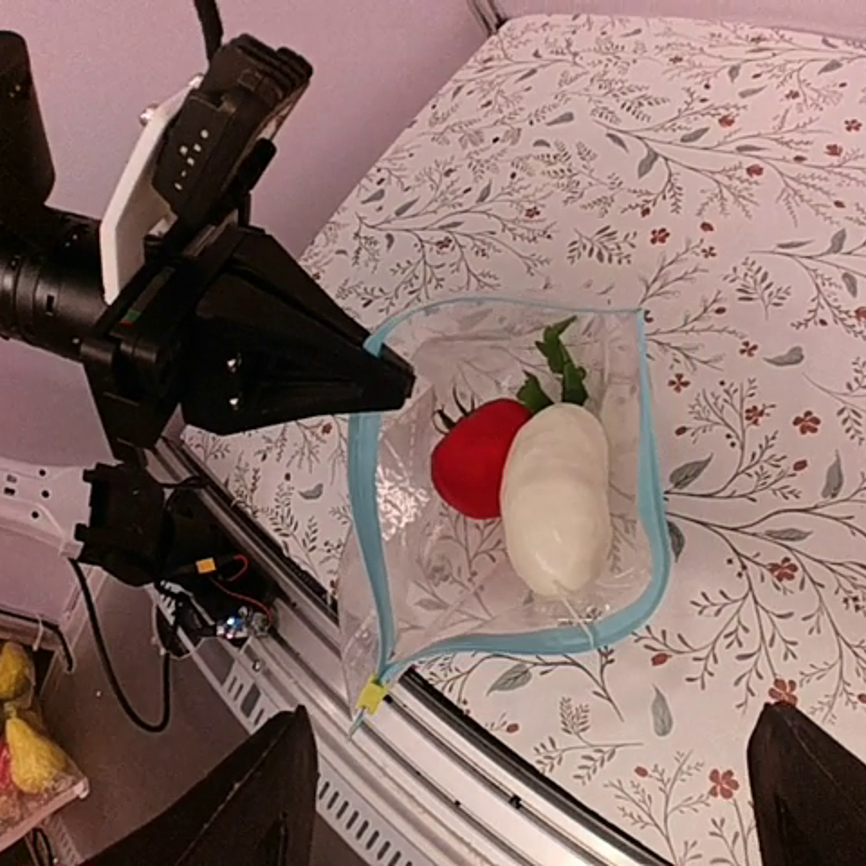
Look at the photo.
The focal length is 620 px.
Q1. Which way should I jog the tool to line it up with the white radish at (x=558, y=497), left or right? Answer in a sentence.
A1. In this image, the white radish at (x=558, y=497) sits on the gripper's right.

Q2. I need the approach-axis distance from the fingertips to the white radish at (x=558, y=497). (in centimeters) No need to be exact. Answer in a sentence.
A2. Depth-wise, along the approach, the white radish at (x=558, y=497) lies in front of the fingers by 18cm.

